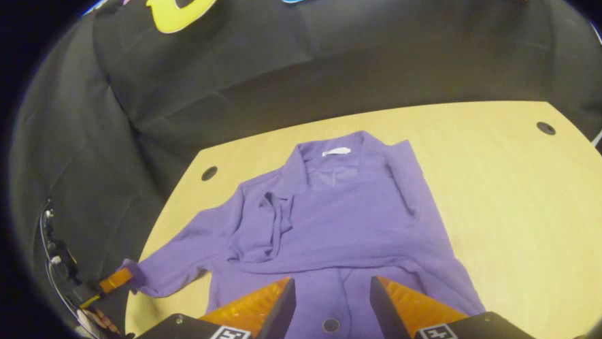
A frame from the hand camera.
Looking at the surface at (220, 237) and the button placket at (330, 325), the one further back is the surface at (220, 237).
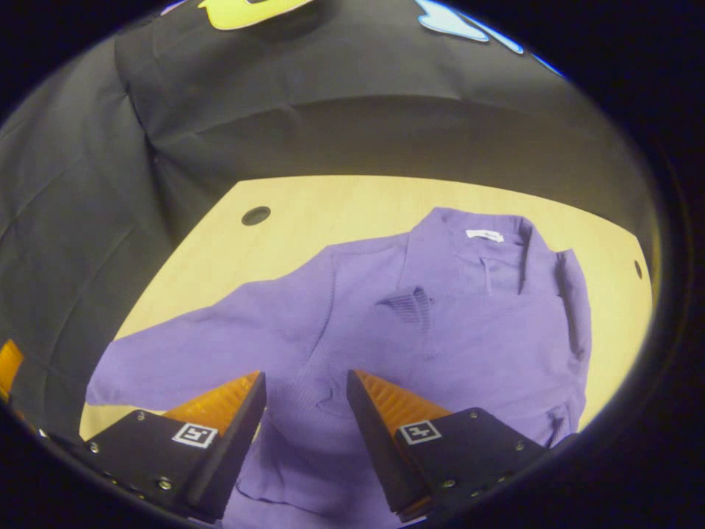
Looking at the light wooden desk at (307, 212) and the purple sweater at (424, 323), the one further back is the light wooden desk.
